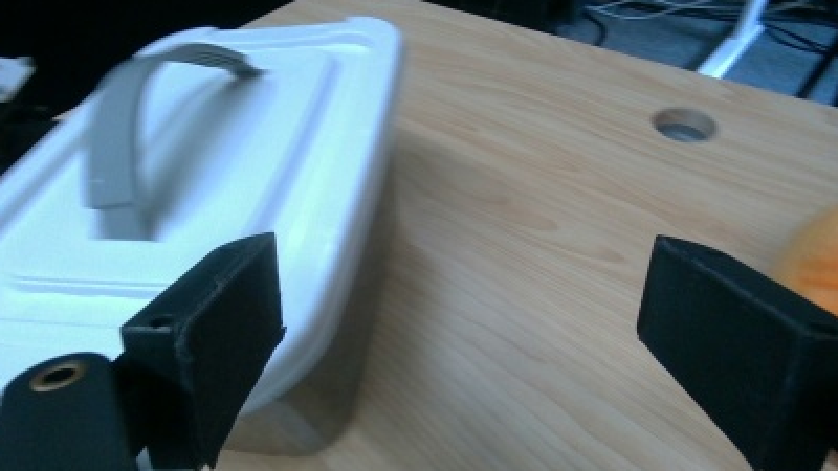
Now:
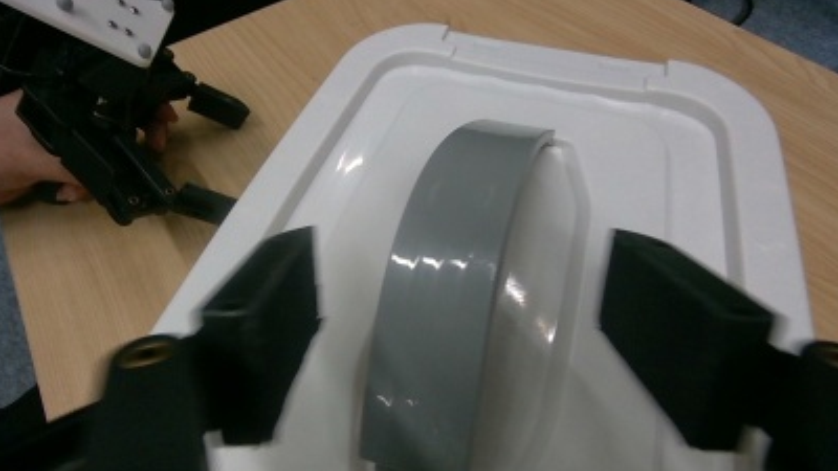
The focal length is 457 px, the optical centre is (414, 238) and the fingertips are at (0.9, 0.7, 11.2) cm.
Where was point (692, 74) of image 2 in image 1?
[361, 20]
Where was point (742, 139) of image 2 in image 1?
[378, 50]
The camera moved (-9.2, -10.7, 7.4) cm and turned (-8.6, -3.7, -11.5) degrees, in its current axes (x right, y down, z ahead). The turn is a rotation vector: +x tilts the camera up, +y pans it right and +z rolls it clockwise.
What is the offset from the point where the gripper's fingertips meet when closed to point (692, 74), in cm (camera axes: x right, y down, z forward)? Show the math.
Match in image 1: (361, 20)
Lens distortion: small
Corrected for the turn = (361, 20) rotated by (8.6, 3.7, 11.5) degrees = (443, -74)
Shift in x = 443 - 692 = -249 px
Pixels from centre = 443 - 414 = 29 px
Depth = (focal length × move right - pixels from centre × move ahead) / shift = (457 × (-9.2) - 29 × 7.4) / (-249) = (-4204.4 - 214.6) / (-249) = -4419 / (-249) = 17.7 cm
Right of the camera ≈ 10.9 cm
Down from the camera ≈ -6.5 cm
Offset = (right, down, depth) - fingertips = (10.9, -6.5, 17.7) - (0.9, 0.7, 11.2) = (10.0, -7.2, 6.5) cm
Between the fingers? no
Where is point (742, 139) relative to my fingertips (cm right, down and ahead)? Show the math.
Match in image 1: (378, 50)
Lens distortion: small
Corrected for the turn = (378, 50) rotated by (8.6, 3.7, 11.5) degrees = (454, -36)
Shift in x = 454 - 742 = -288 px
Pixels from centre = 454 - 414 = 40 px
Depth = (focal length × move right - pixels from centre × move ahead) / shift = (457 × (-9.2) - 40 × 7.4) / (-288) = (-4204.4 - 296) / (-288) = -4500.4 / (-288) = 15.6 cm
Right of the camera = (x - centre x) × depth / focal length = (742 - 414) × 15.6 / 457 = 11.2 cm
Down from the camera = (y - centre y) × depth / focal length = (139 - 238) × 15.6 / 457 = -3.4 cm
Offset = (right, down, depth) - fingertips = (11.2, -3.4, 15.6) - (0.9, 0.7, 11.2) = (10.3, -4.1, 4.4) cm
Between the fingers? no
